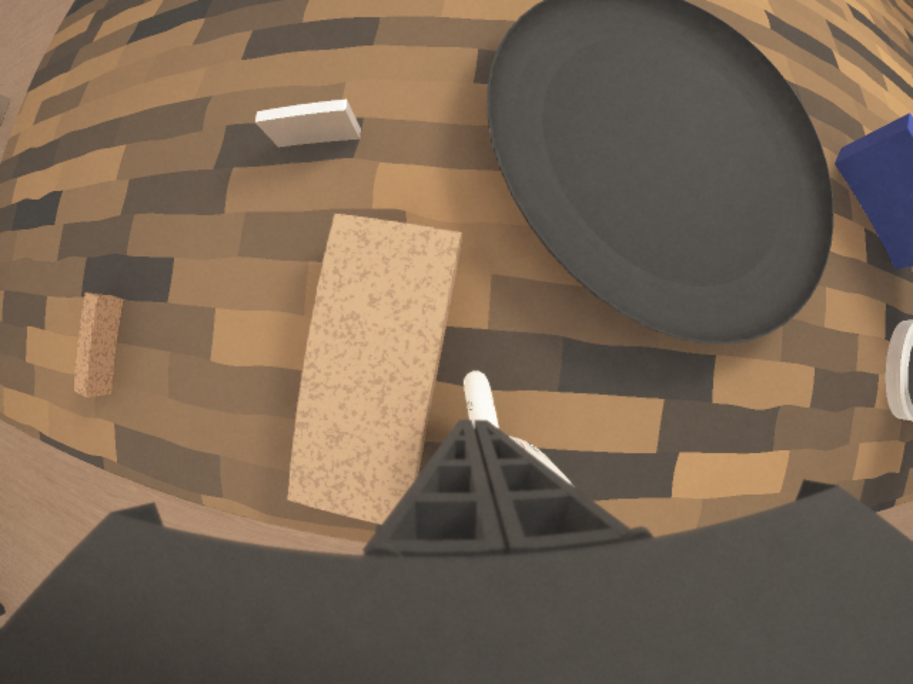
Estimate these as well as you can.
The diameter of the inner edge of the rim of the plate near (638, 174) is 9.6 inches.
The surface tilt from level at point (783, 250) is 17 degrees.
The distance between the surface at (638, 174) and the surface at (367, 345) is 7.0 inches.
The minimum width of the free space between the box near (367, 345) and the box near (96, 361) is 6.3 inches.
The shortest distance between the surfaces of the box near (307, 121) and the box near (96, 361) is 5.9 inches.
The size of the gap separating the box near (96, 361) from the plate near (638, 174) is 10.0 inches.
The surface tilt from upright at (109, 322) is 0 degrees.
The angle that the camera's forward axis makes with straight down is 1 degree.
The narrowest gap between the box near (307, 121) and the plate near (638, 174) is 2.8 inches.
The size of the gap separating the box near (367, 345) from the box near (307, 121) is 2.2 inches.
